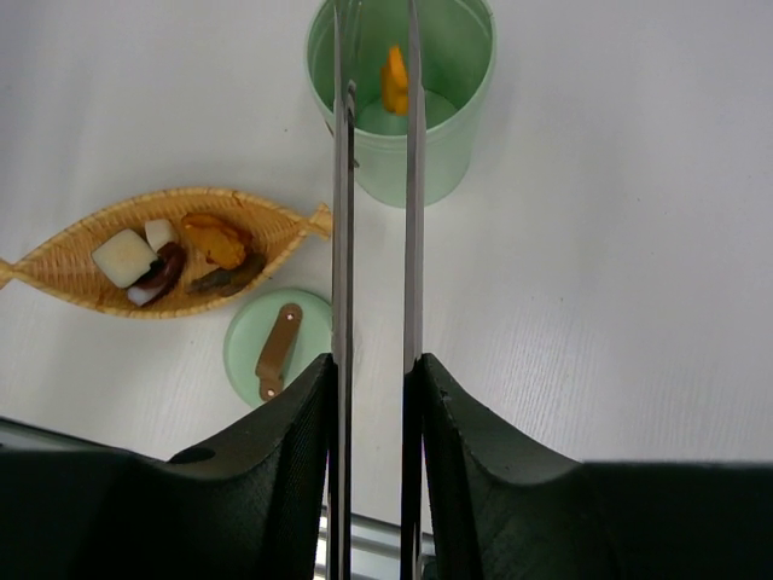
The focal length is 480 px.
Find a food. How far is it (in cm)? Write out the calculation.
Pixel: (125, 259)
Endpoints: (105, 274), (144, 241)
Size in the image = √((144 − 105)² + (274 − 241)²) = 51 px
Actual size ≈ 4.1 cm
Depth = focal length × actual size ÷ size in the image = 480 × 4.1 ÷ 51 = 38.6 cm
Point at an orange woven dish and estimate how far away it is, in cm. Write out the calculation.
Pixel: (60, 268)
Endpoints: (160, 191), (172, 316)
Size in the image = √((172 − 160)² + (316 − 191)²) = 126 px
Actual size ≈ 10.6 cm
Depth = focal length × actual size ÷ size in the image = 480 × 10.6 ÷ 126 = 40.4 cm
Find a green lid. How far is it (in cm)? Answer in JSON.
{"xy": [250, 326], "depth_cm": 39.1}
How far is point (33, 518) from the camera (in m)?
0.031
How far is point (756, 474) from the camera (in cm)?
3.4
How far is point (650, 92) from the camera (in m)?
0.393
